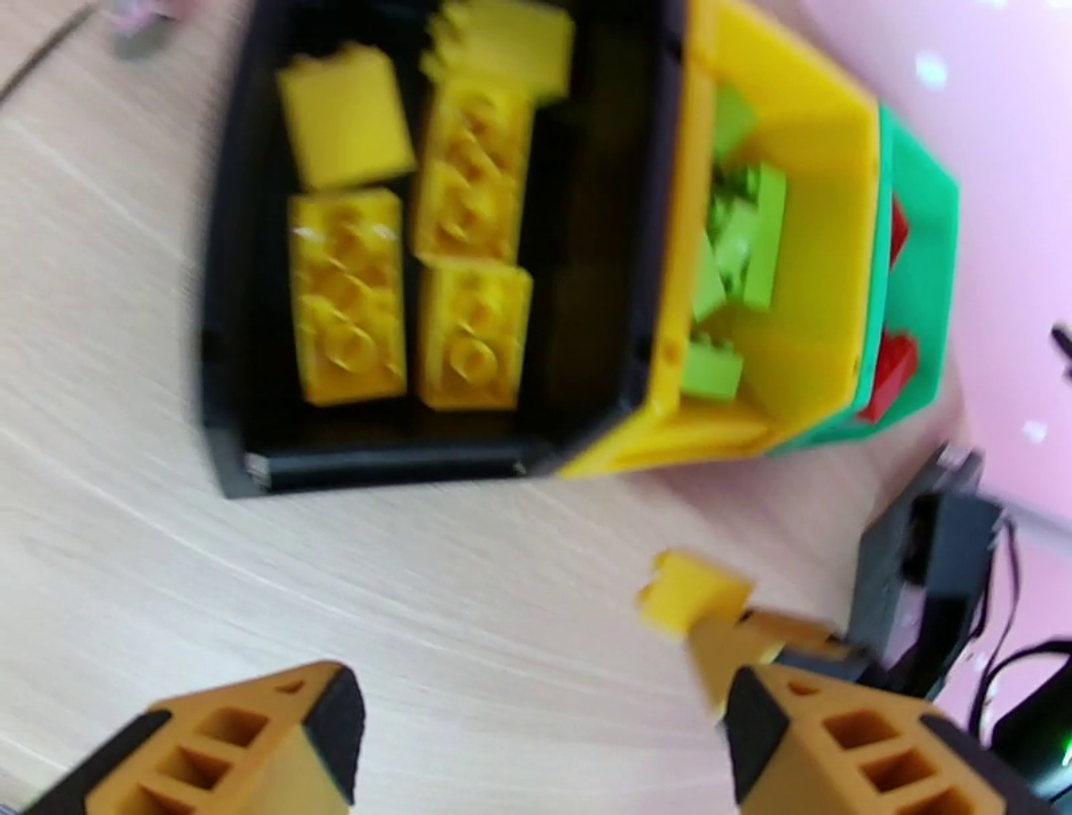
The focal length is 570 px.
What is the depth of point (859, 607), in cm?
46.2
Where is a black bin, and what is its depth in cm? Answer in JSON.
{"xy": [600, 162], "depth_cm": 16.0}
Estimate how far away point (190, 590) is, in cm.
18.2
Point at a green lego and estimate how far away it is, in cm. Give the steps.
Location: (712, 366)
Edge pixels: (707, 399), (717, 346)
Span in pixels = √((717 - 707)² + (399 - 346)²) = 54 px
True span ≈ 2.3 cm
Depth = focal length × true span / span in pixels = 570 × 2.3 / 54 = 24.3 cm
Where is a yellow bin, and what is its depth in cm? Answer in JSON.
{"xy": [816, 119], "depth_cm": 20.7}
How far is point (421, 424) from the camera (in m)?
0.177
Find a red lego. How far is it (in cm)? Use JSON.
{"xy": [898, 351], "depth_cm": 26.3}
